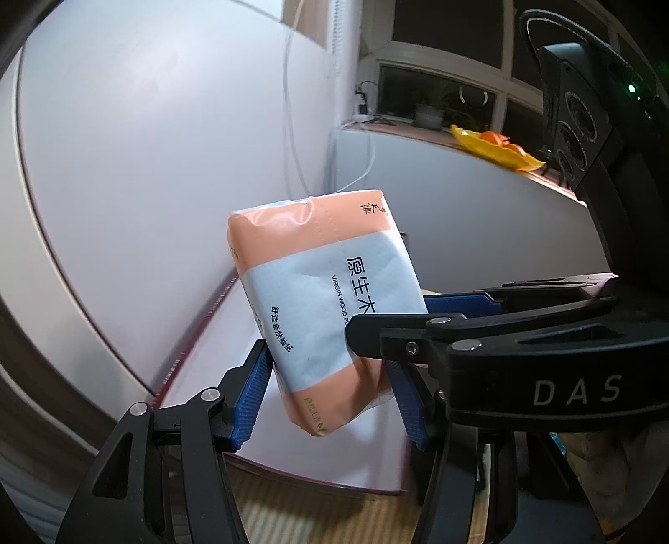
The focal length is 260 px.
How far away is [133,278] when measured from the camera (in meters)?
0.137

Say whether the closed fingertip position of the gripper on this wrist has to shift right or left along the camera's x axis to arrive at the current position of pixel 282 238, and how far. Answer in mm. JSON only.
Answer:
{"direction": "left", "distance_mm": 19}

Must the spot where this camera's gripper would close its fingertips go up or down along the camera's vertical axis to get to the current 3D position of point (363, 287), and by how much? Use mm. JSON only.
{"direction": "up", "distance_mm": 31}

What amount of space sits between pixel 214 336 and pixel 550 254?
2.840 feet

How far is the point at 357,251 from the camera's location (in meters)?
0.112

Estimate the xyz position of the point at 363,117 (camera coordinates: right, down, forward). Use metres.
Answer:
(0.111, -0.527, 0.725)

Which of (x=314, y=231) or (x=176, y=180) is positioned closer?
(x=314, y=231)

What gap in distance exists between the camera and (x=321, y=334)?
10.1 centimetres

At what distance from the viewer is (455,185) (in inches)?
21.91

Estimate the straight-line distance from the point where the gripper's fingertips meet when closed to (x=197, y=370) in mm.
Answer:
147

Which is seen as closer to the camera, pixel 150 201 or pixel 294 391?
pixel 294 391

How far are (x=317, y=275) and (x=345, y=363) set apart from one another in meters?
0.038

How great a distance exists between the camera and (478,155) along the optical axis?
51.5 cm

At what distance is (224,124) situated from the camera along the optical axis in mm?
192

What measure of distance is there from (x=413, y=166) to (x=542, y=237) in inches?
17.19

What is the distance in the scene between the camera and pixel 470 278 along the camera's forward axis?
699 mm

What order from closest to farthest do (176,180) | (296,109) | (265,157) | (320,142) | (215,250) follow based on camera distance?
(176,180) → (215,250) → (265,157) → (296,109) → (320,142)

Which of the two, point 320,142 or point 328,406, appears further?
point 320,142

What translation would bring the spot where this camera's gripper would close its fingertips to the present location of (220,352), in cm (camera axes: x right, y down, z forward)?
(-11.3, 4.1, 11.1)

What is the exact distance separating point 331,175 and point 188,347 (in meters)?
0.551

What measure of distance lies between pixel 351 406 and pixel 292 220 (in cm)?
8.5

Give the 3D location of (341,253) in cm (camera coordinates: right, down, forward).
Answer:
(0.5, -1.1, 10.9)

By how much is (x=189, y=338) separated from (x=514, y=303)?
0.250m

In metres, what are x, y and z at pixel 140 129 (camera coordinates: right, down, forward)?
(-0.118, -0.093, 0.108)

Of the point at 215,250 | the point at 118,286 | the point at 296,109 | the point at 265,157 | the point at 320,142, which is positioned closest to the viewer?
the point at 118,286

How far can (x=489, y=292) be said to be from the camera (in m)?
0.114

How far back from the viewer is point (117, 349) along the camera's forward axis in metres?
0.125
